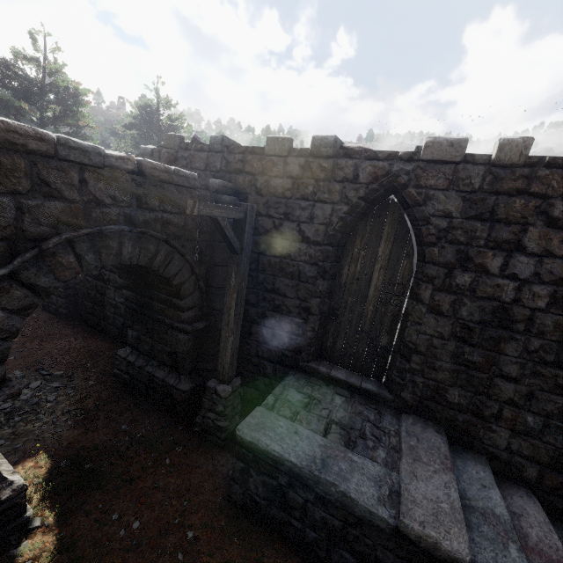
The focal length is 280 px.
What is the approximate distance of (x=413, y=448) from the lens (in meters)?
4.54

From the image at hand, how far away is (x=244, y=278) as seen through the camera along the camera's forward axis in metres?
5.35

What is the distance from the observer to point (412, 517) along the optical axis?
135 inches

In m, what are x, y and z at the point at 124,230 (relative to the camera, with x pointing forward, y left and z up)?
(4.18, 2.33, 0.76)

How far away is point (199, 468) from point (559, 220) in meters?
7.13

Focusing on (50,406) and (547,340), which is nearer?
(547,340)

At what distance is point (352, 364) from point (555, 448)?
3.39 meters

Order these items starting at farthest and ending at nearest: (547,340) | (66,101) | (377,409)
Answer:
(66,101), (377,409), (547,340)

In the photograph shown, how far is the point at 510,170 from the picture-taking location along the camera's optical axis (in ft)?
13.9

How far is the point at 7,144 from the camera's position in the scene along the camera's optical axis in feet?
9.63

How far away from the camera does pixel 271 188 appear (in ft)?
19.4

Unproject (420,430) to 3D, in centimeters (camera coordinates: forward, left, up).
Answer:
(497, -245, -263)

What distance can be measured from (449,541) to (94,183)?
6.15 metres

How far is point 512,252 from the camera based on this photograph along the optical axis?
14.5 ft

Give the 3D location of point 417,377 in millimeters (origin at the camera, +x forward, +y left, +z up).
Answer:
(5301, -2559, -1814)

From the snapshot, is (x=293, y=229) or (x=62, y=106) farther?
(x=62, y=106)

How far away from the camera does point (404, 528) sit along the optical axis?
11.0 ft

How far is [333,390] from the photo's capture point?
590 centimetres

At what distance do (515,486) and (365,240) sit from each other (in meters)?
4.91

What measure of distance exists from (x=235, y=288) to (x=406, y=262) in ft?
10.8

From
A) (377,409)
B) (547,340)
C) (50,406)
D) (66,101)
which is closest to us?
(547,340)

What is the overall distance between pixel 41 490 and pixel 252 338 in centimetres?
425

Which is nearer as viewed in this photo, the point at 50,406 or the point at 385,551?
the point at 385,551
